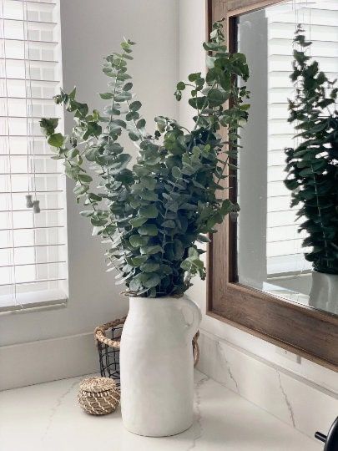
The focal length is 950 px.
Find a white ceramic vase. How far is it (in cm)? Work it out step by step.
Location: (158, 366)
Endpoints: (153, 436), (162, 297)
Apparent span = √((162 - 153)² + (436 - 297)²) = 139 px
True span ≈ 29.0 cm
Distance = focal length · true span / apparent span = 950 · 29.0 / 139 = 198.2 cm
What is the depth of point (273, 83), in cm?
202.9
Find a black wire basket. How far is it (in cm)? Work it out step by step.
Location: (113, 348)
Endpoints: (98, 347), (199, 348)
Apparent span = √((199 - 98)² + (348 - 347)²) = 101 px
True span ≈ 24.9 cm
Distance = focal length · true span / apparent span = 950 · 24.9 / 101 = 234.2 cm
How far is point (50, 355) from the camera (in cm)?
230.7
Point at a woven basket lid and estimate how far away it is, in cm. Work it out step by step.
Location: (97, 385)
Endpoints: (80, 385), (115, 384)
Apparent span = √((115 - 80)² + (385 - 384)²) = 35 px
True span ≈ 7.9 cm
Distance = focal length · true span / apparent span = 950 · 7.9 / 35 = 214.4 cm
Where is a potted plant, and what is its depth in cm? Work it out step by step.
Location: (154, 219)
Endpoints: (131, 42), (151, 433)
Apparent span = √((151 - 131)² + (433 - 42)²) = 392 px
True span ≈ 81.0 cm
Distance = focal length · true span / apparent span = 950 · 81.0 / 392 = 196.3 cm
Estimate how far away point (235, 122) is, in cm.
196.3
